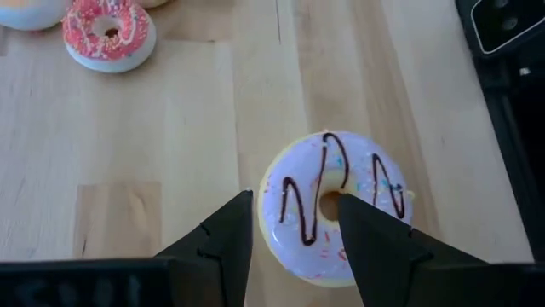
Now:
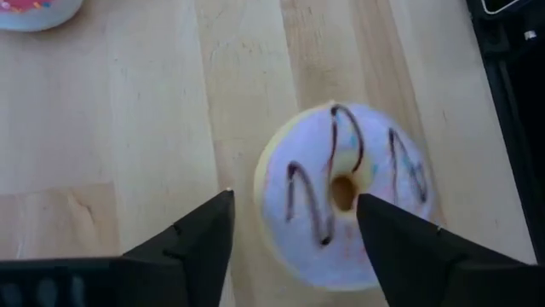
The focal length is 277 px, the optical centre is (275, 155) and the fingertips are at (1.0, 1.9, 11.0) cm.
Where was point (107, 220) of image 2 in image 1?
[154, 210]
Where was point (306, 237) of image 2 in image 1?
[295, 238]
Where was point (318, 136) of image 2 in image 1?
[310, 157]
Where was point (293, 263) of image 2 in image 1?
[282, 258]
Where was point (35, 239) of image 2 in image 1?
[103, 219]
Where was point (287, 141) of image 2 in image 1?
[285, 159]
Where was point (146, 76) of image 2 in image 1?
[191, 103]
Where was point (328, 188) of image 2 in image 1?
[316, 199]
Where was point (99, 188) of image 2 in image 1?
[150, 185]
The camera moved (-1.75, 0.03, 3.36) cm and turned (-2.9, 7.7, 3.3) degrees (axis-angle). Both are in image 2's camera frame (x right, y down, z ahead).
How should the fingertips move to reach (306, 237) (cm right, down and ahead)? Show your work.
Same point in image 1: (295, 238)
Lens distortion: small
Without the rotation = (295, 238) rotated by (2.9, -7.7, -3.3) degrees = (262, 223)
Parallax in x = 262 − 306 = -44 px
Pixels from centre = 262 − 275 = -13 px
Depth = (focal length × move right − pixels from centre × move ahead) ÷ parallax = (277 × (-1.75) − (-13) × 3.36) ÷ (-44) = (-484.75 − (-43.68)) ÷ (-44) = -441.07 ÷ (-44) = 10.0 cm
Right of the camera = (x − centre x) × depth ÷ focal length = (306 − 275) × 10.0 ÷ 277 = 1.1 cm
Down from the camera = (y − centre y) × depth ÷ focal length = (237 − 155) × 10.0 ÷ 277 = 3.0 cm
From the fingertips = (right, down, depth) − fingertips = (1.1, 3.0, 10.0) − (1.0, 1.9, 11.0) = (0.1, 1.1, -1.0) cm
Between the fingers? yes
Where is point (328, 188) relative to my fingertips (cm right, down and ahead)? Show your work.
Same point in image 1: (316, 199)
Lens distortion: small
Without the rotation = (316, 199) rotated by (2.9, -7.7, -3.3) degrees = (280, 183)
Parallax in x = 280 − 328 = -48 px
Pixels from centre = 280 − 275 = 5 px
Depth = (focal length × move right − pixels from centre × move ahead) ÷ parallax = (277 × (-1.75) − 5 × 3.36) ÷ (-48) = (-484.75 − 16.8) ÷ (-48) = -501.55 ÷ (-48) = 10.4 cm
Right of the camera = (x − centre x) × depth ÷ focal length = (328 − 275) × 10.4 ÷ 277 = 2.0 cm
Down from the camera = (y − centre y) × depth ÷ focal length = (188 − 155) × 10.4 ÷ 277 = 1.2 cm
From the fingertips = (right, down, depth) − fingertips = (2.0, 1.2, 10.4) − (1.0, 1.9, 11.0) = (1.0, -0.7, -0.6) cm
Between the fingers? yes
